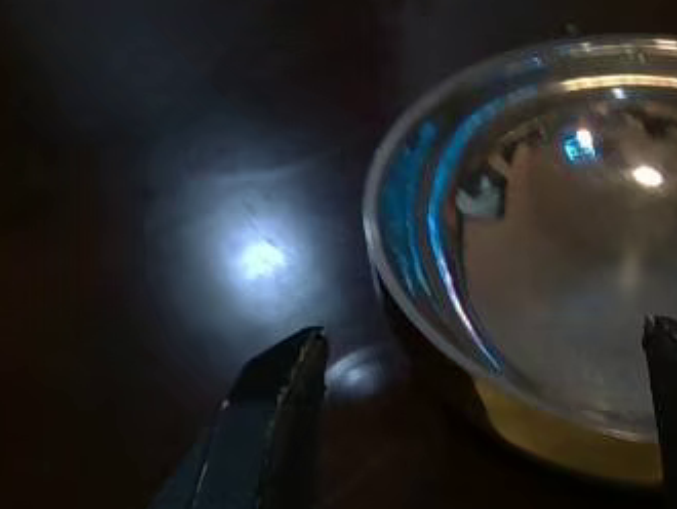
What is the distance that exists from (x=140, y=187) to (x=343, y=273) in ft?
0.38

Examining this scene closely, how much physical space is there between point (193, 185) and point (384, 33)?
5.83 inches

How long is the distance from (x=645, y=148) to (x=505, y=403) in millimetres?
122

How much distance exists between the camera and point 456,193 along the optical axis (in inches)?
10.89

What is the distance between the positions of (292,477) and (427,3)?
429 millimetres

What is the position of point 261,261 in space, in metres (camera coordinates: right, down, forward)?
(-0.030, 0.003, 0.340)

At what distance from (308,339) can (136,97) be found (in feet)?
1.20

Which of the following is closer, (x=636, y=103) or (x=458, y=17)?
(x=636, y=103)

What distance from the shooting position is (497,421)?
22.3cm

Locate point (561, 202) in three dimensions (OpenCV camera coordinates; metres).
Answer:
(0.077, -0.018, 0.283)

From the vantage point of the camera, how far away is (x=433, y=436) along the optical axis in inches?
10.57

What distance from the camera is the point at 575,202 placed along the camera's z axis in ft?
0.93

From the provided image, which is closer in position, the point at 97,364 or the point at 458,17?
the point at 97,364

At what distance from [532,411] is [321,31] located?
0.31m

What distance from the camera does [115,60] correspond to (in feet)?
1.55

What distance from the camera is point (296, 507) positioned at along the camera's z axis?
0.09 m

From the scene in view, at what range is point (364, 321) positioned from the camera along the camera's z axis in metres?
0.31

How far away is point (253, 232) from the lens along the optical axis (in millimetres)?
354

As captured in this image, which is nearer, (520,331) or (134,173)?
(520,331)

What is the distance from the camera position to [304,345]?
0.10 metres

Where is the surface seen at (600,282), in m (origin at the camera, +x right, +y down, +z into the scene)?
(0.087, 0.009, 0.271)
